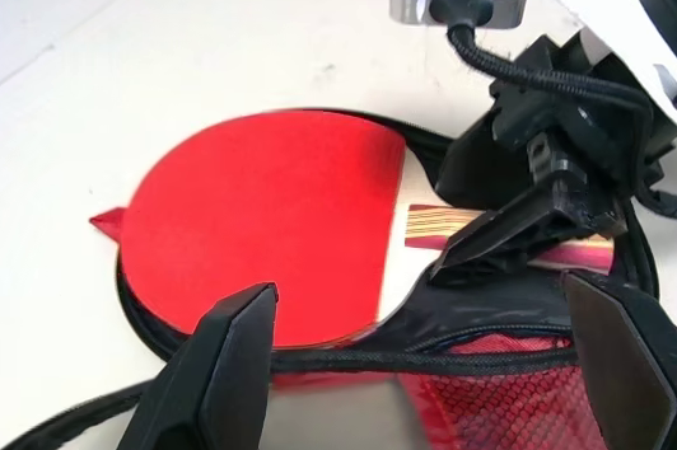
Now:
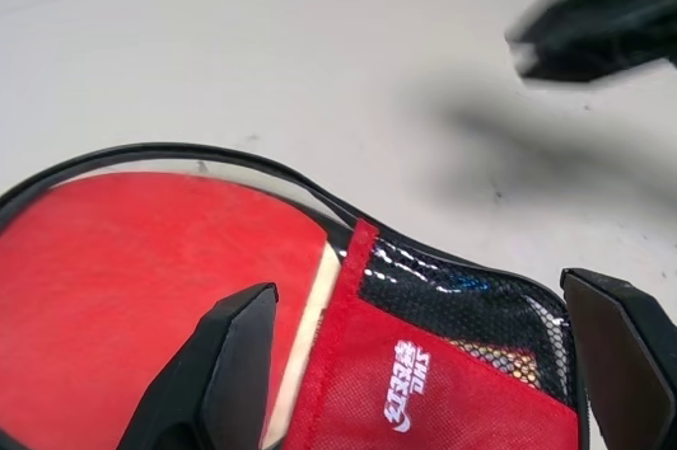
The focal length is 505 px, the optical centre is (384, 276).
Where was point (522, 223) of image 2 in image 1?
hidden
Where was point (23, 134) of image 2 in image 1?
[133, 115]
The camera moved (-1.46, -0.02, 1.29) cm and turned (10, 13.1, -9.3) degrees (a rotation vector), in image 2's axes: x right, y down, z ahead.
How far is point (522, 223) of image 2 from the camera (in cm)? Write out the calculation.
Match in image 1: hidden, so can't triangulate
Depth ≈ 34.5 cm
